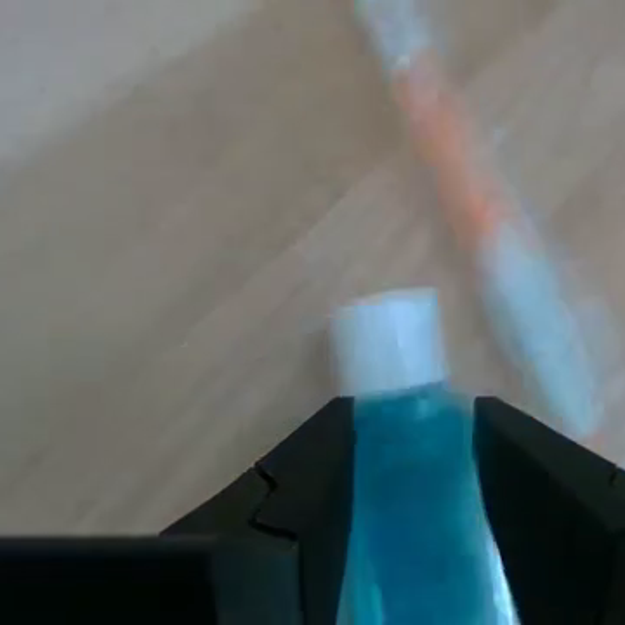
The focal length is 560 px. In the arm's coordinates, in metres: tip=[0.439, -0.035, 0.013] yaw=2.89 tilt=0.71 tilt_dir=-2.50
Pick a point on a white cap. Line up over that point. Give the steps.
White cap: pixel (386, 339)
Going straight down, the gripper lands at: (392, 416)
Gap right in the picture ≈ 0.003 m
Gap up in the picture ≈ 0.017 m
Picture right, in the arm's axes = (cos(yaw), sin(yaw)) = (cos(2.89), sin(2.89)) = (-0.969, 0.249)
Picture up, in the arm's axes = (-sin(yaw), cos(yaw)) = (-0.249, -0.969)
Move = gap right · picture right + gap up · picture up = 0.003 · (-0.969, 0.249) + 0.017 · (-0.249, -0.969) = (-0.007, -0.016) m
Goal = tip + move = (0.439, -0.035) + (-0.007, -0.016) = (0.432, -0.051) m
Distance to move = √((-0.007)² + (-0.016)²) = 0.017 m
Lined up before the move (within 0.02 m)? 0.017 < 0.02, so yes
